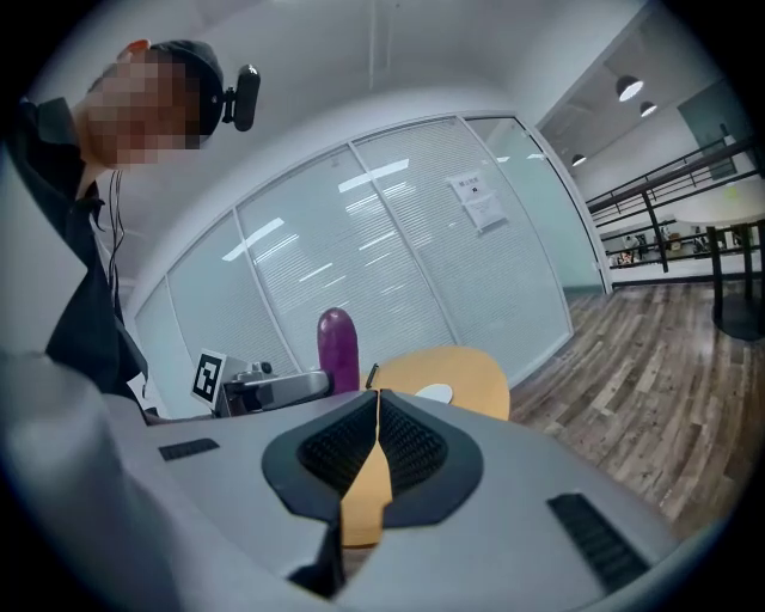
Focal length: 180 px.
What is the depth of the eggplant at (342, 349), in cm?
19.4
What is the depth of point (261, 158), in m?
1.17
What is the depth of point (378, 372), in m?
1.05
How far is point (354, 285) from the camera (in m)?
1.20
